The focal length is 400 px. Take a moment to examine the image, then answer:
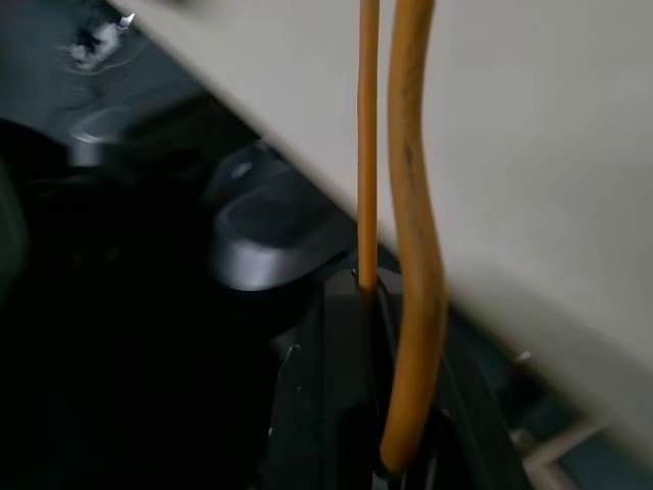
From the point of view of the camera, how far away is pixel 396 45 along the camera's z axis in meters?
0.051

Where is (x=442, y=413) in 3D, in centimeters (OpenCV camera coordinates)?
(1.7, 2.4, 5.7)

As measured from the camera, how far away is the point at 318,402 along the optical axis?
0.058m

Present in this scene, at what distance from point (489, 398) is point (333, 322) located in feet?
0.088

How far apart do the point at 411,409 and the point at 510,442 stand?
14 mm

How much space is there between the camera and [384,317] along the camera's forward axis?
7.2 centimetres

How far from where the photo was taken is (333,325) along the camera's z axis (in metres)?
0.069

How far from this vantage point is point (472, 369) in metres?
0.063

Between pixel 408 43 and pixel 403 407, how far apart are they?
48 mm

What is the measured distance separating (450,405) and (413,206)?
0.096 feet

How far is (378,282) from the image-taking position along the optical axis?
7.9 cm

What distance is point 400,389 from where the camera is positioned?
0.055 meters

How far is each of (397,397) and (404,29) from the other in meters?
0.049

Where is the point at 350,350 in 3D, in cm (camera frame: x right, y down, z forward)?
(0.4, 1.7, 6.5)

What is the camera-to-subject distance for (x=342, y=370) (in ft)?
0.203

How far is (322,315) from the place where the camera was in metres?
0.071

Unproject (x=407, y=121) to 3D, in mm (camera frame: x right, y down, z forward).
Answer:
(11, -16, 51)
